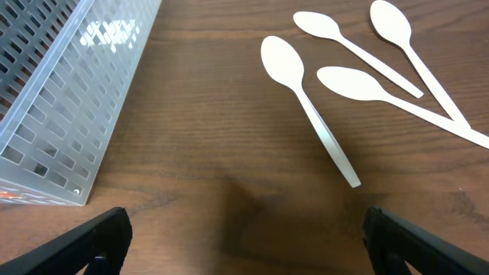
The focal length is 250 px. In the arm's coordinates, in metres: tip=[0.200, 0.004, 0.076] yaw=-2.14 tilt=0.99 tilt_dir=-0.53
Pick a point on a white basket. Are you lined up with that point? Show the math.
White basket: at (73, 40)
Spot straight below the gripper: (251, 255)
Gap right in the picture ≈ -0.123 m
Gap up in the picture ≈ 0.130 m
Picture right, in the arm's axes = (cos(yaw), sin(yaw)) = (cos(-2.14), sin(-2.14)) = (-0.539, -0.842)
Picture up, in the arm's axes = (-sin(yaw), cos(yaw)) = (0.842, -0.539)
Move = gap right × picture right + gap up × picture up = -0.123 × (-0.539, -0.842) + 0.130 × (0.842, -0.539) = (0.176, 0.033) m
Goal = tip + move = (0.200, 0.004) + (0.176, 0.033) = (0.376, 0.037) m
Distance to move = √(0.176² + 0.033²) = 0.179 m
Lined up (within 0.02 m)? 0.179 ≥ 0.02, so no
